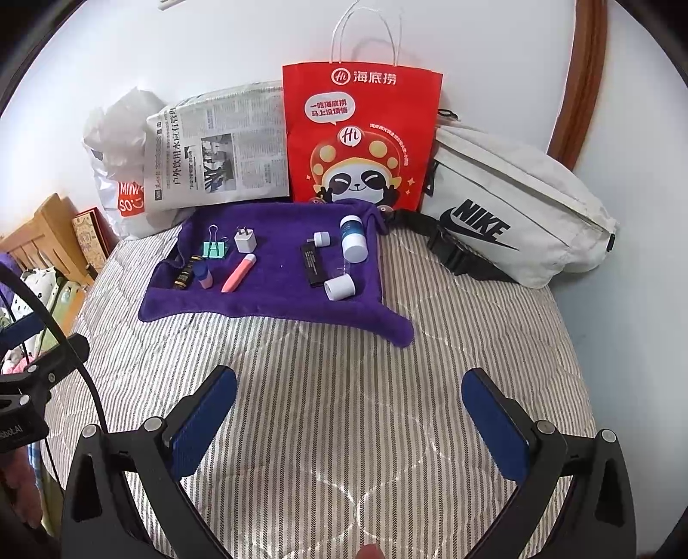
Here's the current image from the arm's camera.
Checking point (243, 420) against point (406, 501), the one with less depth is point (406, 501).
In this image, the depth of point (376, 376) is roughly 28.7 centimeters.
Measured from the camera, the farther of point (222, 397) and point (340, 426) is point (340, 426).
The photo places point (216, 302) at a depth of 30.9 centimeters.
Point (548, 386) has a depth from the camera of 26.8 centimeters.
